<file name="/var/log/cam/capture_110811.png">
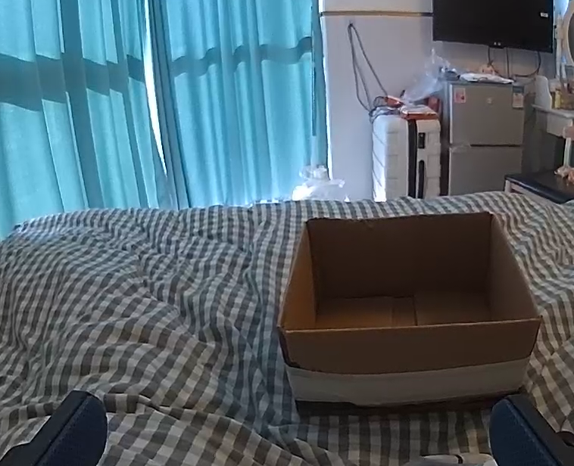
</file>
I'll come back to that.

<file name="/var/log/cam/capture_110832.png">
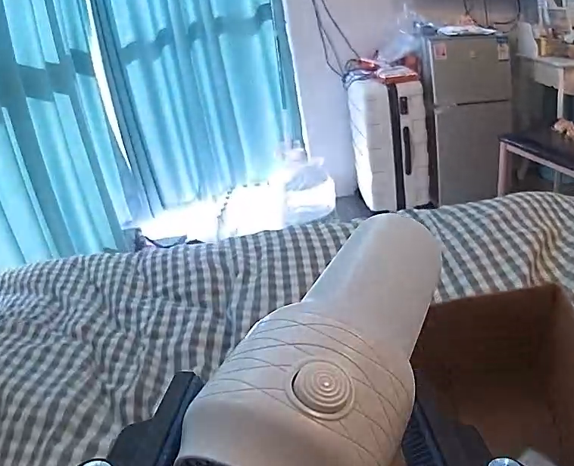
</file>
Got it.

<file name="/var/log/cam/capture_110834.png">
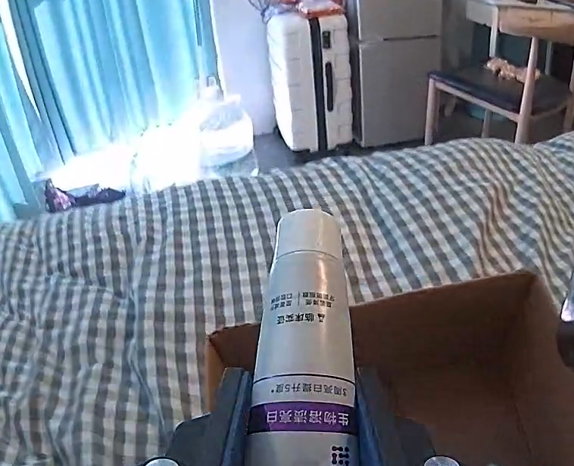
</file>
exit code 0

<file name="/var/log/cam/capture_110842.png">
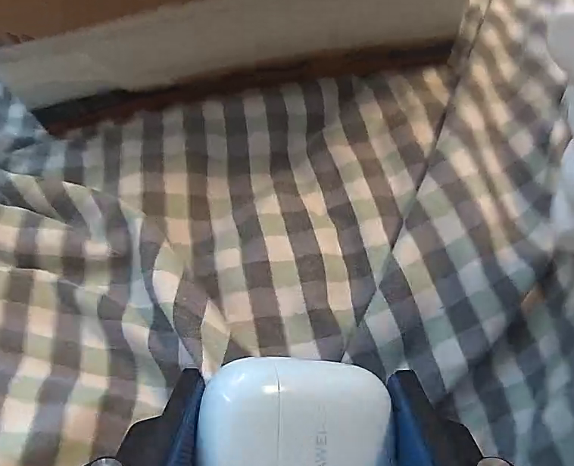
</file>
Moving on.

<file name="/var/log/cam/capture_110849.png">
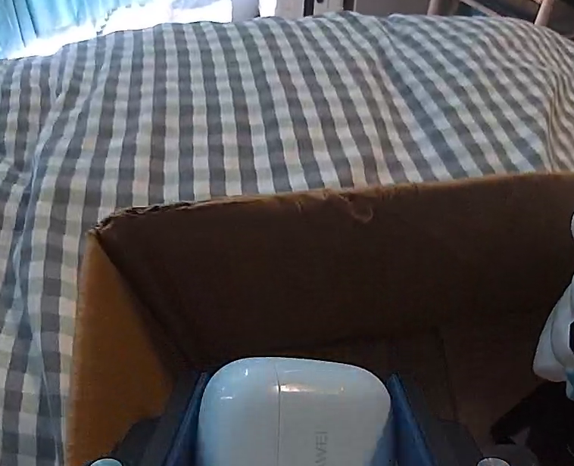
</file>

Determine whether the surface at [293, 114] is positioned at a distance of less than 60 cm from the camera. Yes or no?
yes
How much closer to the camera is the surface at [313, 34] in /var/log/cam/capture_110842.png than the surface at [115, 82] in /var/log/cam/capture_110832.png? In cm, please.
190.9 cm
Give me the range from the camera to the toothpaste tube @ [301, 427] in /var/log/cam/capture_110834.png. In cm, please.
approximately 9.1 cm
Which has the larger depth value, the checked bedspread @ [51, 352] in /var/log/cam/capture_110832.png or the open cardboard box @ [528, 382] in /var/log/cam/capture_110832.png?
the checked bedspread
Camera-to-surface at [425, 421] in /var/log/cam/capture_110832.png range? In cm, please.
approximately 8.8 cm
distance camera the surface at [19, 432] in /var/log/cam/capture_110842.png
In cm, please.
approximately 10.2 cm
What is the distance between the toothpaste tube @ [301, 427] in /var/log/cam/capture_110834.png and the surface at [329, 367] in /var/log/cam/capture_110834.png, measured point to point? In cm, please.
approximately 1.6 cm
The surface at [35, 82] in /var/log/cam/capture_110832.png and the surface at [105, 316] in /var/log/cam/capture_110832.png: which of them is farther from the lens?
the surface at [35, 82] in /var/log/cam/capture_110832.png
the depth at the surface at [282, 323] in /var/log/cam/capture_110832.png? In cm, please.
approximately 9.3 cm
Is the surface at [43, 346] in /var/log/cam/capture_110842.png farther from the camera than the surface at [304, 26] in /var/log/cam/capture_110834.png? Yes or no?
no
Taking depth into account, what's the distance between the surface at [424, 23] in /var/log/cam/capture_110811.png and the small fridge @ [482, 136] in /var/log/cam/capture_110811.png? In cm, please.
approximately 69.6 cm
